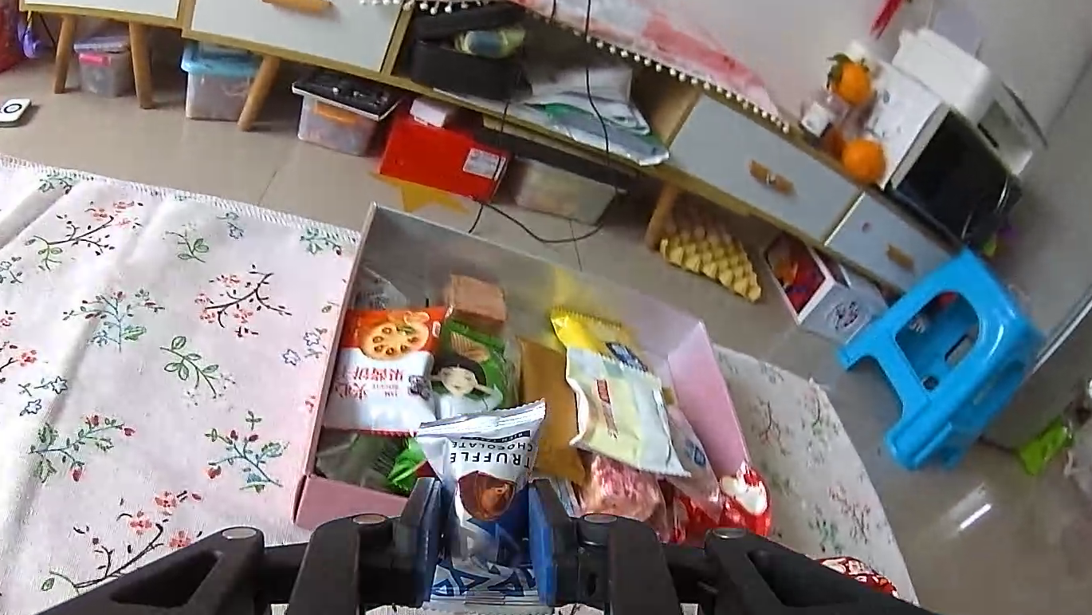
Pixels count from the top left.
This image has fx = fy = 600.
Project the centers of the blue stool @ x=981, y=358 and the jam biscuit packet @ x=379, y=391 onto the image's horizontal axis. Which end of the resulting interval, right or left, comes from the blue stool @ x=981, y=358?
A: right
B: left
A
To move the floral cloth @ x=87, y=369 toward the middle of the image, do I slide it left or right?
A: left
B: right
B
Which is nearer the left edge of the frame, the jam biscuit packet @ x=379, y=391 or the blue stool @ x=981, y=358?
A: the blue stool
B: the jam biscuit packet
B
